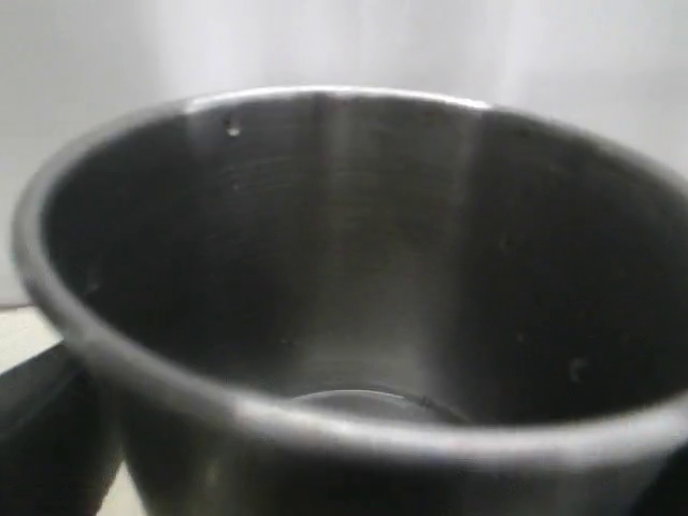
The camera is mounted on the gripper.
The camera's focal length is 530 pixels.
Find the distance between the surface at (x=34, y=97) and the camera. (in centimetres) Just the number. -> 21.6
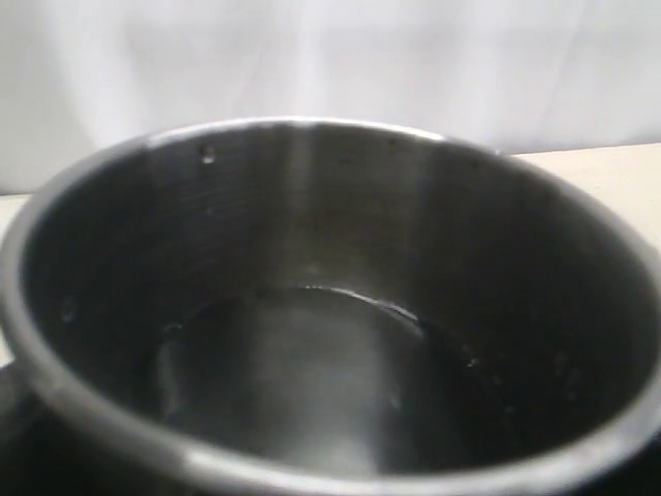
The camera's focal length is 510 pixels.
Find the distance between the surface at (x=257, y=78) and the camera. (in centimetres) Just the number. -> 37.3
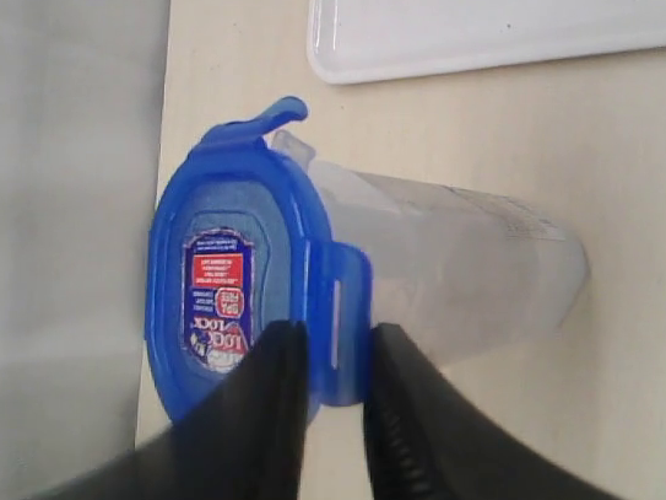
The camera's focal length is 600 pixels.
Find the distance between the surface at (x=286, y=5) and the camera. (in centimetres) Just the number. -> 41.8
